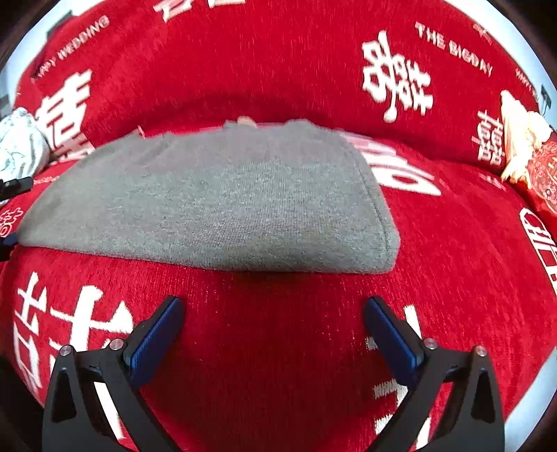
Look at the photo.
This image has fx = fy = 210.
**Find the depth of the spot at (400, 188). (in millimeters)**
208 millimeters from the camera.

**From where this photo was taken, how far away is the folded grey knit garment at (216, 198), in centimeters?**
Around 14.5 centimeters.

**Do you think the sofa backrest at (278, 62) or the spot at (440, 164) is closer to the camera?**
I'd say the sofa backrest at (278, 62).

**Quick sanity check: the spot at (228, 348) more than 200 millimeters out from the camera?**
nope

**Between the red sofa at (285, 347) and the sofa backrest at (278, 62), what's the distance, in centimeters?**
Looks like 40.7 centimeters.

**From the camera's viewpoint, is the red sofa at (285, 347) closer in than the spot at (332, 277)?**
yep

